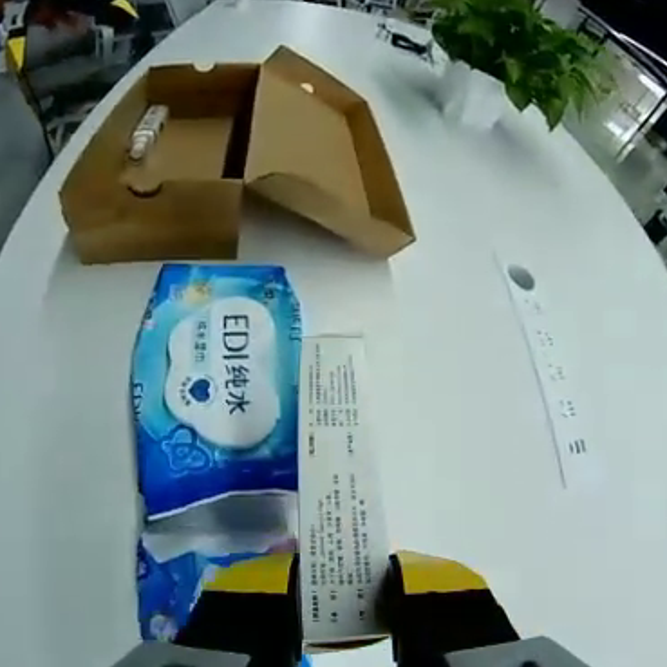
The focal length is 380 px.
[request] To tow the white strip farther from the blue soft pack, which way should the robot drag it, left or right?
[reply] right
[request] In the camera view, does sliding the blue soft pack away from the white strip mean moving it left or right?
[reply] left
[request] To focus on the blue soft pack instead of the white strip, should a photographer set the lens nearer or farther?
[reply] nearer
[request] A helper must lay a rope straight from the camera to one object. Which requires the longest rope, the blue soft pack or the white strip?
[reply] the white strip
